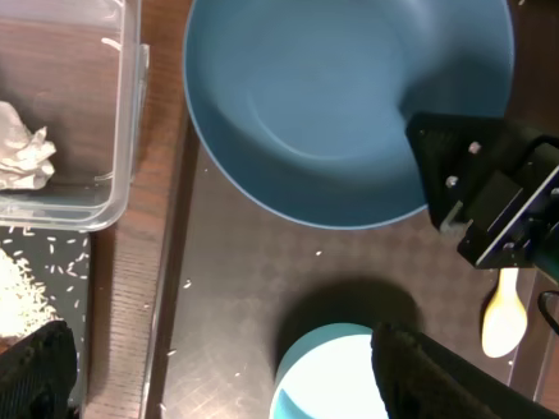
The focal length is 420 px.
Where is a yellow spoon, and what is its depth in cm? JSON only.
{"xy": [505, 314], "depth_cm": 31.6}
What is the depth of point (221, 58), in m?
0.286
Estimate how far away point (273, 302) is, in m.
0.317
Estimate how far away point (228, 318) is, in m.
0.317
